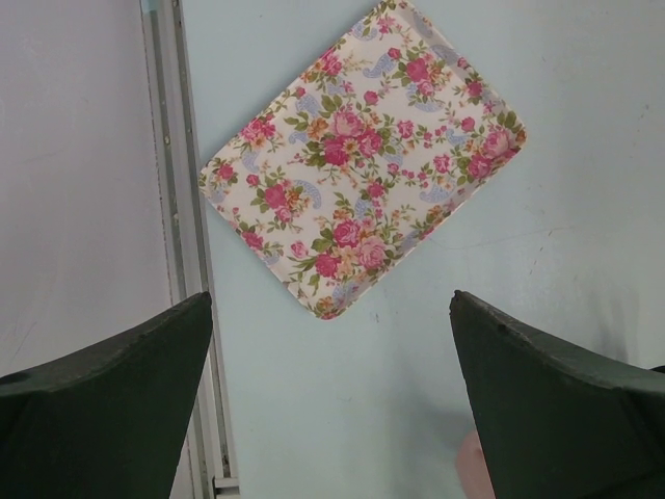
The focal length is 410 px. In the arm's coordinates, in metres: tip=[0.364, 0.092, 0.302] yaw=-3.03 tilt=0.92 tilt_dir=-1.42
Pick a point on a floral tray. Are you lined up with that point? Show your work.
Floral tray: at (389, 132)
Where the gripper would land if lowered vertically: (351, 279)
Error right in the image ~ 0.043 m
Error up in the image ~ 0.155 m
Image right, in the arm's axes = (cos(yaw), sin(yaw)) = (cos(-3.03), sin(-3.03)) = (-0.994, -0.111)
Image up, in the arm's axes = (-sin(yaw), cos(yaw)) = (0.111, -0.994)
Move = error right * image right + error up * image up = 0.043 * (-0.994, -0.111) + 0.155 * (0.111, -0.994) = (-0.026, -0.159) m
Goal = tip + move = (0.364, 0.092) + (-0.026, -0.159) = (0.338, -0.067) m
Distance to move = sqrt((-0.026)**2 + (-0.159)**2) = 0.161 m
Lined up (within 0.02 m)? 0.161 >= 0.02, so no
